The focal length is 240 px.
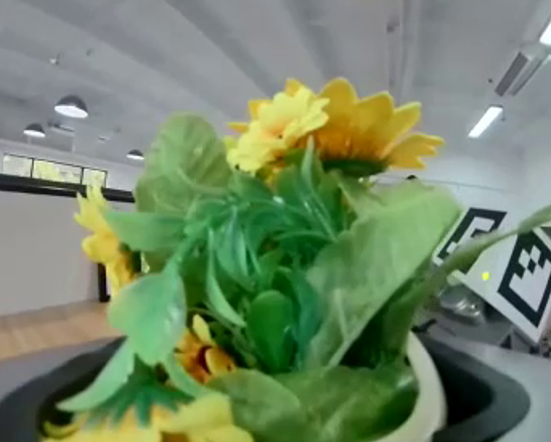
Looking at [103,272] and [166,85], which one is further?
[166,85]

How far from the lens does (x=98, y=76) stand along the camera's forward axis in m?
3.53

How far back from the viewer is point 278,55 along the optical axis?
3.44 metres

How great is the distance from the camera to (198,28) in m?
2.81

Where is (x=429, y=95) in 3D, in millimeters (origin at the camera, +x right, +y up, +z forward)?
(2637, 2148, 3464)

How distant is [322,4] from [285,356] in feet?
11.47

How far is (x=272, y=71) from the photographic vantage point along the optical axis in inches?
152.73

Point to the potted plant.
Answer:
(297, 360)

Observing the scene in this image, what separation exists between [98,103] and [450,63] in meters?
6.67

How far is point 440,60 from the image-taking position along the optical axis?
2.58 metres

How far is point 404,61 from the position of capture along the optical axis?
2755 mm

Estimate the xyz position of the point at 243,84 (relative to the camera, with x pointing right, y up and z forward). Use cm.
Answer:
(-62.1, 266.3, 431.9)

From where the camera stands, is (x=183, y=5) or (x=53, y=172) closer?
(x=183, y=5)

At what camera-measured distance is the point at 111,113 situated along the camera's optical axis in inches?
193.13

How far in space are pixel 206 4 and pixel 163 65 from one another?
5.202ft

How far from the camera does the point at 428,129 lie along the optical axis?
4559 mm

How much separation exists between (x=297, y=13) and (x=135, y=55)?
8.861 ft

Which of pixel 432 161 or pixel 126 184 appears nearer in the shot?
pixel 432 161
